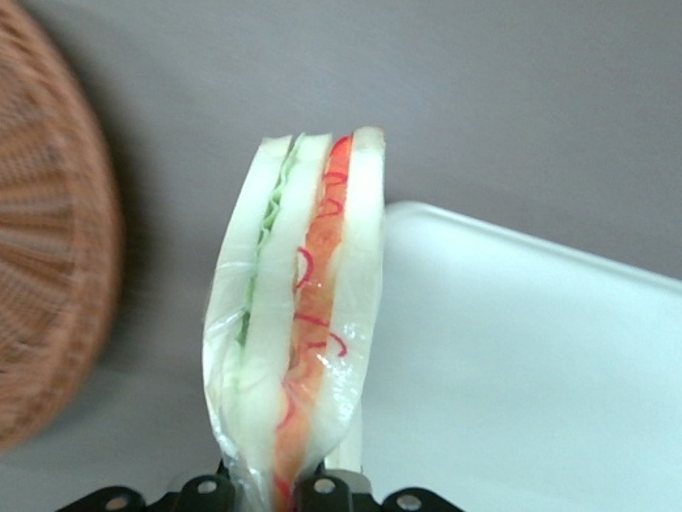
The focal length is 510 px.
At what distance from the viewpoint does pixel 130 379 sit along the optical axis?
316mm

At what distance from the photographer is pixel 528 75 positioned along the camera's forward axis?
0.284 m

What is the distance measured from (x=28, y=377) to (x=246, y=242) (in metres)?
0.219

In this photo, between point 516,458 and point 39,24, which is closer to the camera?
point 39,24

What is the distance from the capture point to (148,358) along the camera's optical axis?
313 mm

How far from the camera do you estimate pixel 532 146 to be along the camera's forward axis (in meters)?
0.289

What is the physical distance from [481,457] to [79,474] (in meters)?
0.268

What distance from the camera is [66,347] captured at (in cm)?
25.3

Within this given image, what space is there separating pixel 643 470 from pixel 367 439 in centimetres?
17.3

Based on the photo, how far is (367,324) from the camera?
5.36 inches

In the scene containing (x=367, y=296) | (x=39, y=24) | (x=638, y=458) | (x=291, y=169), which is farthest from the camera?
(x=638, y=458)

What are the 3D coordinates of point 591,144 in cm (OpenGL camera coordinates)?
(13.8, 6.1, -28.9)

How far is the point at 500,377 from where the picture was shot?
31.0 cm

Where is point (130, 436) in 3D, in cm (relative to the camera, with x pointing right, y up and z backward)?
(-13.9, -11.9, -32.3)

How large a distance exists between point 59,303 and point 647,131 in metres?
0.350

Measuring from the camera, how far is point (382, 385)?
0.312m

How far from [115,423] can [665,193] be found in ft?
1.183

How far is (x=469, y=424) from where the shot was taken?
315 millimetres

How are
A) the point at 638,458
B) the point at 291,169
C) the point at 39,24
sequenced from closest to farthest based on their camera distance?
the point at 291,169 → the point at 39,24 → the point at 638,458

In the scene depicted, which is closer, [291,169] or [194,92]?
[291,169]

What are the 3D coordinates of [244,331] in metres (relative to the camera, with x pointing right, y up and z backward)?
(-0.026, -0.020, -0.132)

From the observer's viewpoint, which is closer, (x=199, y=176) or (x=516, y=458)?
(x=199, y=176)

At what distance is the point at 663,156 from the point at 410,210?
0.460ft
